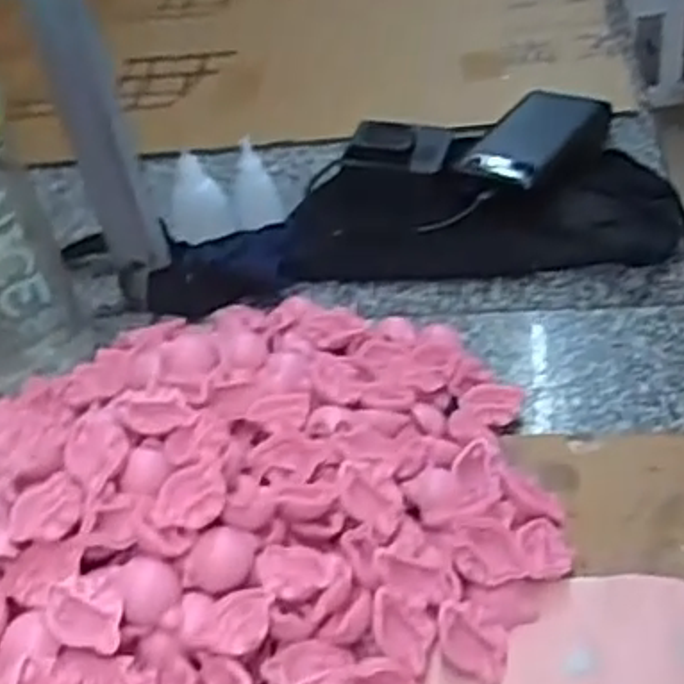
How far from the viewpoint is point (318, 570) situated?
1.428 feet

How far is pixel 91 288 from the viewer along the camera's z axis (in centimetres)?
73.9

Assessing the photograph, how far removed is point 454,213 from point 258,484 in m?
0.287

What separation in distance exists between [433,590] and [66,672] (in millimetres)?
157

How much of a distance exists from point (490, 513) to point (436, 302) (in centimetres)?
21.2

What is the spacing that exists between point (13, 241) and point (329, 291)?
21.0 centimetres

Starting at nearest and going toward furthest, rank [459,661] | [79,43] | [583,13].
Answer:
[459,661]
[79,43]
[583,13]

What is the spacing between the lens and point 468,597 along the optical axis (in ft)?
1.451

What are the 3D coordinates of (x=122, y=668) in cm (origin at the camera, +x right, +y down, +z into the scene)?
(-8.8, 13.1, 40.1)

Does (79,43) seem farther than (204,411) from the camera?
Yes

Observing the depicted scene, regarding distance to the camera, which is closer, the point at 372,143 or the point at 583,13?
the point at 372,143

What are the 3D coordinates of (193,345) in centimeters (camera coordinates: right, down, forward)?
(-7.5, 0.2, 51.0)

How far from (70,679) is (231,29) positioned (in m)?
0.776

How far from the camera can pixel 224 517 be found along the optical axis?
1.444 feet

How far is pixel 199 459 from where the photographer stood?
1.465ft

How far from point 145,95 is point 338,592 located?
65.7 cm

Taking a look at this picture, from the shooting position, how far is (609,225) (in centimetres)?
67.0

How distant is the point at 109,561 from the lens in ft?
1.439

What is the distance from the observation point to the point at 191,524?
0.431 m

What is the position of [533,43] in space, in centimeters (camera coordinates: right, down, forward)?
(16.9, -26.4, 89.8)

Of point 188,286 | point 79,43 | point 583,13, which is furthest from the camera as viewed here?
point 583,13

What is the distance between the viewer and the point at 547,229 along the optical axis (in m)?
0.667
